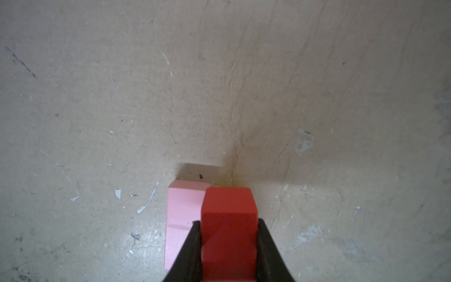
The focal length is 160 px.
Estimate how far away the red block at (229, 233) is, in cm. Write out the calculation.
Physical size: about 2.8 cm
Edges: (201, 233), (256, 233)
Apparent size = 256 - 201 = 55 px
Distance from the camera = focal length * physical size / apparent size = 160 * 2.8 / 55 = 8.1 cm
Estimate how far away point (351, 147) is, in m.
0.121
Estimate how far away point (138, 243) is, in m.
0.133
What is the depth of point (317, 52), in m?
0.116
